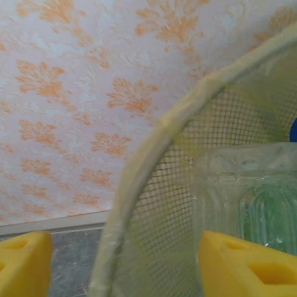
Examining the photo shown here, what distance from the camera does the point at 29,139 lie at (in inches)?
14.09

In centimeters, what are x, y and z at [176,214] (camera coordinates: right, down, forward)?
(1.5, 3.7, 15.7)

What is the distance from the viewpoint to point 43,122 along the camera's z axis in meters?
0.327

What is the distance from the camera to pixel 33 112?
31.3 cm

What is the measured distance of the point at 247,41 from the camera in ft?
0.742

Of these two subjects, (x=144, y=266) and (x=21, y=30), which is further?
(x=21, y=30)

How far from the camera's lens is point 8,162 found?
413 millimetres

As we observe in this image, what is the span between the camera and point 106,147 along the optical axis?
364mm

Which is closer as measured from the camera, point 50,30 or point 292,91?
point 292,91

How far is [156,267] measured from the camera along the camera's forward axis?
0.148m

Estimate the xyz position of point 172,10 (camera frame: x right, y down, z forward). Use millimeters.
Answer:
(17, -103, 206)

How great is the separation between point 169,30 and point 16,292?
0.208 m

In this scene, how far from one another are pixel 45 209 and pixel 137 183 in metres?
0.488

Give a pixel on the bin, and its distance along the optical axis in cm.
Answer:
(133, 185), 13.8 cm

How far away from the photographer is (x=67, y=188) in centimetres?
47.5

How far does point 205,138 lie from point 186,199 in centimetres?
3.6

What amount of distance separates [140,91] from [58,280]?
39.2cm
